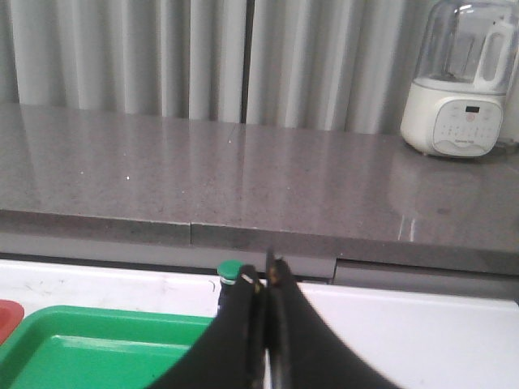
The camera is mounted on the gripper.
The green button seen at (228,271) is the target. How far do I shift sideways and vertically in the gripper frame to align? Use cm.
4.4 centimetres to the left and 22.0 centimetres down
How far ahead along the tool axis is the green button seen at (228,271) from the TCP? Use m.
0.355 metres
